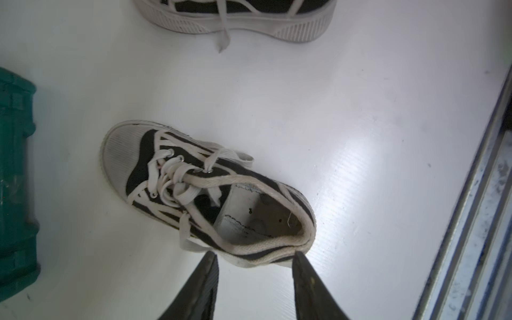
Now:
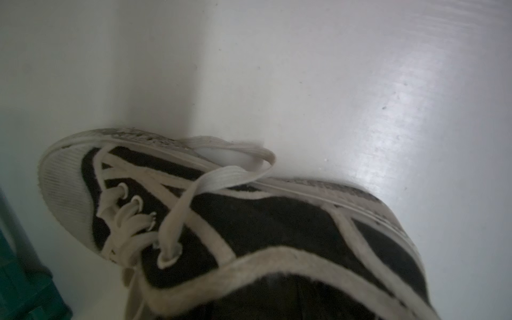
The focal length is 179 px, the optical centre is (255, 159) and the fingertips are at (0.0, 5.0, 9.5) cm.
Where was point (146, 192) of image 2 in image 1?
[187, 154]
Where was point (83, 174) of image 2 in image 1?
[142, 141]
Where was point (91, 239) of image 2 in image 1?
[124, 185]
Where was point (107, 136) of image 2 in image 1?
[161, 125]
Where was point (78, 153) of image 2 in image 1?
[143, 129]
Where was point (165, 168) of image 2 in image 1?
[198, 146]
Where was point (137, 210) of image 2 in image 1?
[180, 161]
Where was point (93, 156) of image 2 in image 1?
[154, 132]
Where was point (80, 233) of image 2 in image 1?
[118, 179]
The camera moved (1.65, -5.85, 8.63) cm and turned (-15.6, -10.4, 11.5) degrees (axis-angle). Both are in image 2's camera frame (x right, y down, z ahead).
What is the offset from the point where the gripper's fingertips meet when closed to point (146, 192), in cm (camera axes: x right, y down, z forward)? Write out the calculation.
Same point in image 1: (187, 154)
Lens distortion: small
Corrected for the turn = (187, 154) rotated by (15.6, 10.4, -11.5) degrees = (216, 116)
Shift in y = 116 - 192 = -76 px
Pixels from centre = 116 - 159 = -43 px
Depth = (focal length · move down - pixels from centre · move ahead) / shift = (179 · (-5.85) - (-43) · 8.63) / (-76) = (-1047.15 - (-371.09)) / (-76) = -676.06 / (-76) = 8.9 cm
Right of the camera = (x - centre x) · depth / focal length = (146 - 255) · 8.9 / 179 = -5.4 cm
Down from the camera = (y - centre y) · depth / focal length = (192 - 159) · 8.9 / 179 = 1.6 cm
From the fingertips = (right, down, depth) - fingertips = (-5.4, 1.6, 8.9) - (0.0, 5.0, 9.5) = (-5.4, -3.4, -0.6) cm
Between the fingers? no
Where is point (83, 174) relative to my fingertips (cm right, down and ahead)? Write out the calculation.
Same point in image 1: (142, 141)
Lens distortion: small
Corrected for the turn = (142, 141) rotated by (15.6, 10.4, -11.5) degrees = (173, 113)
Shift in x = 173 - 83 = 90 px
Pixels from centre = 173 - 255 = -82 px
Depth = (focal length · move right - pixels from centre · move ahead) / shift = (179 · 1.65 - (-82) · 8.63) / 90 = (295.35 - (-707.66)) / 90 = 1003.01 / 90 = 11.1 cm
Right of the camera = (x - centre x) · depth / focal length = (83 - 255) · 11.1 / 179 = -10.7 cm
Down from the camera = (y - centre y) · depth / focal length = (174 - 159) · 11.1 / 179 = 0.9 cm
From the fingertips = (right, down, depth) - fingertips = (-10.7, 0.9, 11.1) - (0.0, 5.0, 9.5) = (-10.7, -4.1, 1.6) cm
Between the fingers? no
